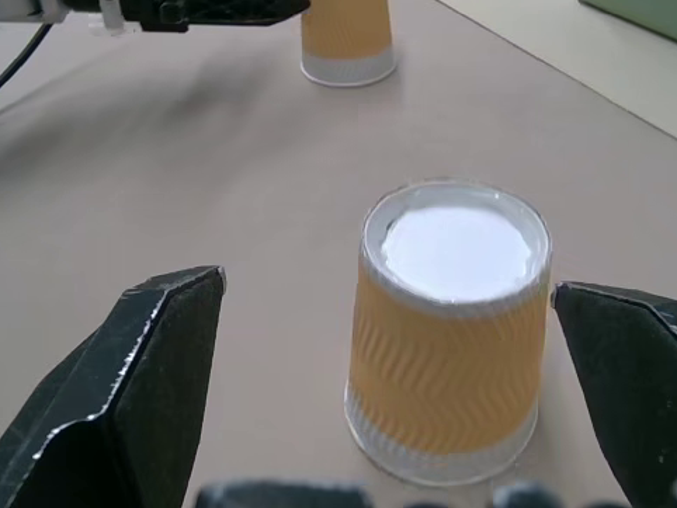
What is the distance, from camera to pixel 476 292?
0.469ft

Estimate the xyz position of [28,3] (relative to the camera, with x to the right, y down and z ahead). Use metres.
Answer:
(-0.177, -0.144, 0.321)

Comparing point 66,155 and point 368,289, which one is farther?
point 66,155

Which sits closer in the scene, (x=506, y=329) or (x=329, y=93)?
(x=506, y=329)

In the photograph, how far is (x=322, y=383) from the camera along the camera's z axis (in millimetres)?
214

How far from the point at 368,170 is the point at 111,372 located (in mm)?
264

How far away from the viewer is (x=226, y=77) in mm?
415

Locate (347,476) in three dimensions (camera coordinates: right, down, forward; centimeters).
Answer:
(0.3, 7.5, 18.7)

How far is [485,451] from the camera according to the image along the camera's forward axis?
0.176 m

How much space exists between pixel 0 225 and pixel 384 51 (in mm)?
262

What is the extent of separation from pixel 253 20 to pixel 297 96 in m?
0.061

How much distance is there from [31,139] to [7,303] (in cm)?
15.1

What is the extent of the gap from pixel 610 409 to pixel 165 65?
42.8 cm

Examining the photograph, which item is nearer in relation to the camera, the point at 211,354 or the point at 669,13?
the point at 211,354

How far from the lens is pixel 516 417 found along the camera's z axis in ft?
0.572

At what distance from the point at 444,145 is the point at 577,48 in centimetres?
17.4

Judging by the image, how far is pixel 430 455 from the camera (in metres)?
0.177

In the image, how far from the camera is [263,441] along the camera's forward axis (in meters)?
0.198

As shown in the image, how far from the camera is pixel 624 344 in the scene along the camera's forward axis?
0.080m

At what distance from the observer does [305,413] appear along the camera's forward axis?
0.205m

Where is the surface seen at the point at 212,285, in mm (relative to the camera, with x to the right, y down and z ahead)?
(-21, 5, 96)

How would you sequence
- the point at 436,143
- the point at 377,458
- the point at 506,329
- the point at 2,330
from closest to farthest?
the point at 506,329 < the point at 377,458 < the point at 2,330 < the point at 436,143

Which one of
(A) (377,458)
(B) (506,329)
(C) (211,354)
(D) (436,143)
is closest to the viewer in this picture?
(C) (211,354)
